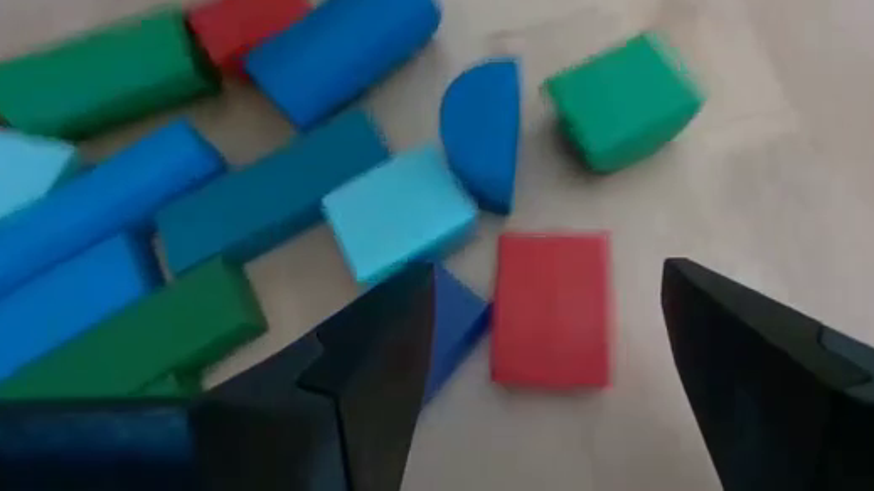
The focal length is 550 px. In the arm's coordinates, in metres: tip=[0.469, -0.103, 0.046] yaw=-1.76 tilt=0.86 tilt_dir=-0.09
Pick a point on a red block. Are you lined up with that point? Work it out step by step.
Red block: at (549, 310)
Spot straight below the gripper: (551, 318)
Error right in the picture ≈ 0.000 m
Error up in the picture ≈ 0.002 m
Picture right, in the arm's axes = (cos(yaw), sin(yaw)) = (cos(-1.76), sin(-1.76)) = (-0.188, -0.982)
Picture up, in the arm's axes = (-sin(yaw), cos(yaw)) = (0.982, -0.188)
Move = error right × picture right + error up × picture up = 0.000 × (-0.188, -0.982) + 0.002 × (0.982, -0.188) = (0.002, 0.000) m
Target = tip + move = (0.469, -0.103) + (0.002, 0.000) = (0.471, -0.103) m
Length of the move = √(0.002² + 0.000²) = 0.002 m
Lined up (within 0.02 m)? 0.002 < 0.02, so yes
